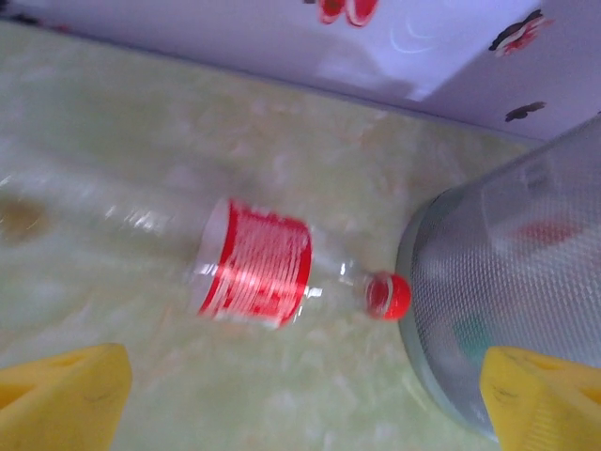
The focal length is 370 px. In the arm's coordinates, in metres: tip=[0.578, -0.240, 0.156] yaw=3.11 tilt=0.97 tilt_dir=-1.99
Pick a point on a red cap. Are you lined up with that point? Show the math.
Red cap: at (389, 291)
Where the gripper would land if lowered straight down: (191, 352)
Offset right in the picture ≈ 0.107 m
Offset up in the picture ≈ 0.037 m
Picture right, in the arm's axes = (cos(yaw), sin(yaw)) = (cos(3.11), sin(3.11)) = (-1.000, 0.032)
Picture up, in the arm's axes = (-sin(yaw), cos(yaw)) = (-0.032, -1.000)
Move = offset right × picture right + offset up × picture up = 0.107 × (-1.000, 0.032) + 0.037 × (-0.032, -1.000) = (-0.108, -0.034) m
Target = tip + move = (0.578, -0.240) + (-0.108, -0.034) = (0.470, -0.274) m
Length of the move = √((-0.108)² + (-0.034)²) = 0.113 m
Lined up (within 0.02 m)? 0.113 ≥ 0.02, so no
